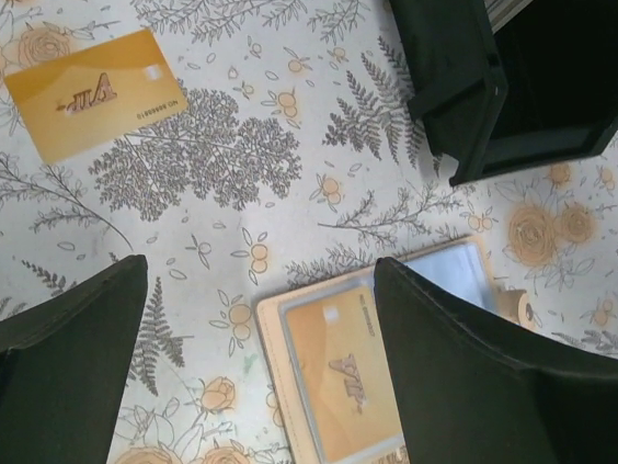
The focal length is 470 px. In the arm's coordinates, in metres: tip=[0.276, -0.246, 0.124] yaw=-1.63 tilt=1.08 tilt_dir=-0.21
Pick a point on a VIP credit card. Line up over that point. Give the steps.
VIP credit card: at (332, 324)
Spot straight below the gripper: (207, 277)
Gap right in the image ≈ 0.071 m
Gap up in the image ≈ -0.026 m
Image right, in the arm's axes = (cos(yaw), sin(yaw)) = (cos(-1.63), sin(-1.63)) = (-0.059, -0.998)
Image up, in the arm's axes = (-sin(yaw), cos(yaw)) = (0.998, -0.059)
Move = gap right × image right + gap up × image up = 0.071 × (-0.059, -0.998) + (-0.026) × (0.998, -0.059) = (-0.030, -0.069) m
Target = tip + move = (0.276, -0.246) + (-0.030, -0.069) = (0.246, -0.315) m
Distance to move = √((-0.030)² + (-0.069)²) = 0.075 m
Lined up before moving (within 0.02 m)? 0.075 ≥ 0.02, so no
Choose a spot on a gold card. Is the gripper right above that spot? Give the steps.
Gold card: at (100, 91)
Spot straight below the gripper: (207, 277)
Gap right in the image ≈ -0.063 m
Gap up in the image ≈ 0.102 m
Image right, in the arm's axes = (cos(yaw), sin(yaw)) = (cos(-1.63), sin(-1.63)) = (-0.059, -0.998)
Image up, in the arm's axes = (-sin(yaw), cos(yaw)) = (0.998, -0.059)
Move = gap right × image right + gap up × image up = -0.063 × (-0.059, -0.998) + 0.102 × (0.998, -0.059) = (0.106, 0.057) m
Target = tip + move = (0.276, -0.246) + (0.106, 0.057) = (0.382, -0.189) m
Distance to move = √(0.106² + 0.057²) = 0.120 m
Lined up (within 0.02 m)? 0.120 ≥ 0.02, so no
